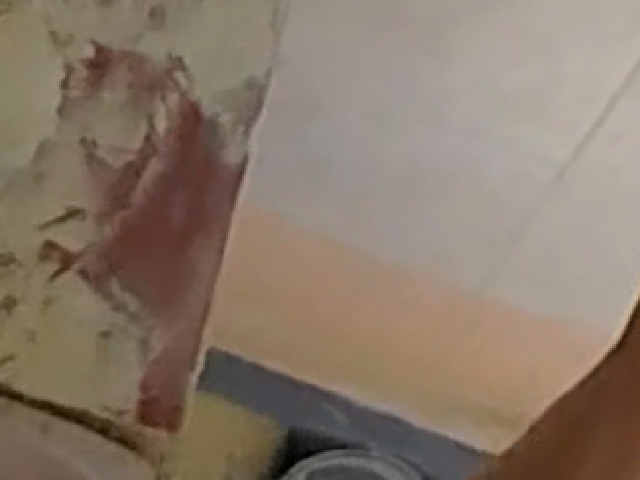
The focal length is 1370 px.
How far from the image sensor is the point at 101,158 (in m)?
0.439

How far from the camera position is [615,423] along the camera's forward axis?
0.856ft

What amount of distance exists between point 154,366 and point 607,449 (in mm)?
197

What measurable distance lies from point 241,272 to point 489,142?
1.658ft

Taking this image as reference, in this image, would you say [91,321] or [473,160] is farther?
[473,160]

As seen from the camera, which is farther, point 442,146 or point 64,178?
point 442,146

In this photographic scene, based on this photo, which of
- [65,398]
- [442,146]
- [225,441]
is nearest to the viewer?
[65,398]

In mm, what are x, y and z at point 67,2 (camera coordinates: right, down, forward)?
(-84, -79, 450)

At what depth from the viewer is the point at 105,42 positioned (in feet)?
1.473

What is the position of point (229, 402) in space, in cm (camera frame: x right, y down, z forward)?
(-10.8, 19.3, 164.5)

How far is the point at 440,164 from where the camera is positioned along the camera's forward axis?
26.35 inches

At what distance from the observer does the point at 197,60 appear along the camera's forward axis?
1.488ft

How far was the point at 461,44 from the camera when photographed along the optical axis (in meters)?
0.533

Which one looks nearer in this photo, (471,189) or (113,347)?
(113,347)

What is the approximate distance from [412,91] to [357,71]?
2.6cm

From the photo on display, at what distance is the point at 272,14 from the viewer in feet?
1.535

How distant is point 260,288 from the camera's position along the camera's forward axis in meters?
1.106

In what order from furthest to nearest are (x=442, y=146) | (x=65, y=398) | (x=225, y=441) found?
(x=225, y=441)
(x=442, y=146)
(x=65, y=398)

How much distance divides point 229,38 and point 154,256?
0.079 metres

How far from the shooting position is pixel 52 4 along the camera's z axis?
1.471ft

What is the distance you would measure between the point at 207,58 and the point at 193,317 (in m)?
0.087

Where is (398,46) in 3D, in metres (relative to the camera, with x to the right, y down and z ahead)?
(0.032, -0.079, 0.556)

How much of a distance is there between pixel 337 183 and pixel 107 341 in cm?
34.2
